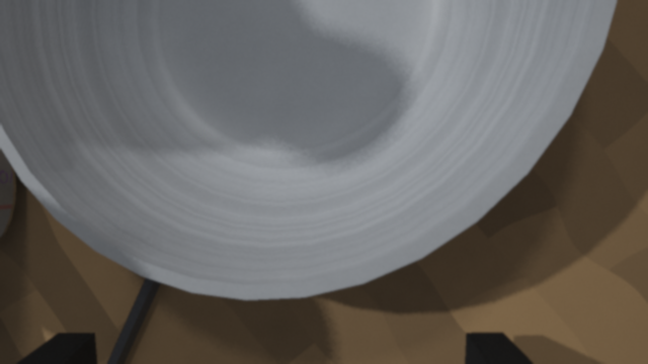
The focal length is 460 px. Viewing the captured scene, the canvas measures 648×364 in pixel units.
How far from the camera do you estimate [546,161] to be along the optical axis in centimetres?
11.2

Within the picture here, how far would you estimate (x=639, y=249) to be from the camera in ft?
0.356

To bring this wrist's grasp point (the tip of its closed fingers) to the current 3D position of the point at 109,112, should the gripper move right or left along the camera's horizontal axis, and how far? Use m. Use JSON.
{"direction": "left", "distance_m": 0.046}

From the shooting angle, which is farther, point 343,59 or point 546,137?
point 343,59

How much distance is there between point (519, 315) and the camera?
0.375 ft

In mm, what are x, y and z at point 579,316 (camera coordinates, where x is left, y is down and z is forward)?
(-62, 33, 112)

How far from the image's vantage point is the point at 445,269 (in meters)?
0.118

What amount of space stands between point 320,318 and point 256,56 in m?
0.073

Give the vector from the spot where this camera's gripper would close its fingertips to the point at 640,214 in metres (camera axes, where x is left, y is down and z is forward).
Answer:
(-0.084, -0.032, 0.006)

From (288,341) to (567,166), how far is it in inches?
3.37

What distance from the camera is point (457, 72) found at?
0.345 feet

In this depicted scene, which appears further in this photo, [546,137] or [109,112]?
[109,112]

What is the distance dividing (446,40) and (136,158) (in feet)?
0.270

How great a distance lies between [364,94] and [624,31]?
63mm

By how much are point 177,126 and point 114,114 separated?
16 mm

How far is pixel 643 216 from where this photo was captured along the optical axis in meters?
0.108

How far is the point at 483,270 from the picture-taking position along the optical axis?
0.116 m

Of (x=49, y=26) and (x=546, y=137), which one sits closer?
(x=546, y=137)

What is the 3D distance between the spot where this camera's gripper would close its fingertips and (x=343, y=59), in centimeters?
7.5

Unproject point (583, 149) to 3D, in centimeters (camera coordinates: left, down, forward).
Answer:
(-6.3, -0.8, 11.0)

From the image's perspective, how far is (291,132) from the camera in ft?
0.397

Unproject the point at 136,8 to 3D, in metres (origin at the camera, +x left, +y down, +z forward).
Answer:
(0.052, -0.048, 0.126)

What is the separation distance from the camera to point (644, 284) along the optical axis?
0.108 meters

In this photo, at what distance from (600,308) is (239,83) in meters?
0.107
